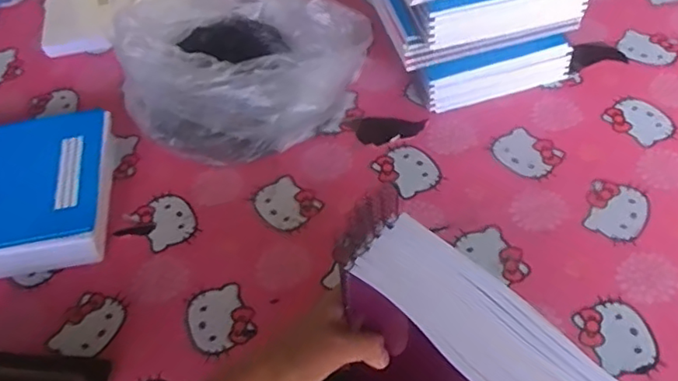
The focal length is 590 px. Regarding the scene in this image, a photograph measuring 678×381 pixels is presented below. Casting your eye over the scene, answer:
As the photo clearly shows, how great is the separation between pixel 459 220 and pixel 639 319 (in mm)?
228

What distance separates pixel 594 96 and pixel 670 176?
0.520 feet

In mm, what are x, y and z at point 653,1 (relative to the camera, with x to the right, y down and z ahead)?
(511, -306, 949)

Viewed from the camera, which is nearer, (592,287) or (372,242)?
(372,242)

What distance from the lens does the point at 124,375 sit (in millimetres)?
655

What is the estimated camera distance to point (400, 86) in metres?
0.881

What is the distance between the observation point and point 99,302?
0.715 meters

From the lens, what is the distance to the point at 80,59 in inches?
38.44

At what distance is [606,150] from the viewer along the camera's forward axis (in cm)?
77.9

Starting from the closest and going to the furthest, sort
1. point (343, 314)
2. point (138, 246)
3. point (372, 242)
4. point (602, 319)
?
point (372, 242) < point (343, 314) < point (602, 319) < point (138, 246)

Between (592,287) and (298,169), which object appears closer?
(592,287)

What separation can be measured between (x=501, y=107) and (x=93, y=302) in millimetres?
604

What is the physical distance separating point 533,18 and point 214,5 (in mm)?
451

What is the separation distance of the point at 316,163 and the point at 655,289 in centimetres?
44.4

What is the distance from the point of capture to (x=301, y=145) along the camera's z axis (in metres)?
0.826

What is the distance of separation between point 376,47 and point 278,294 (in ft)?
1.456

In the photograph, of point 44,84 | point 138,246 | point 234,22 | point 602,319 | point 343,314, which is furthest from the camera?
point 44,84

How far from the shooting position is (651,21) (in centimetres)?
91.6

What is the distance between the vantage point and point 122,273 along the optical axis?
2.396 ft

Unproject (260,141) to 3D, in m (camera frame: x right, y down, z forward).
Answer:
(-0.107, -0.066, 0.801)

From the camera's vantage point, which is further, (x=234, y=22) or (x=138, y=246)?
(x=234, y=22)

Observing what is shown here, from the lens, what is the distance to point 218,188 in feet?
2.602

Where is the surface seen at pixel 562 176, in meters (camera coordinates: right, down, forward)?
(0.291, -0.018, 0.763)
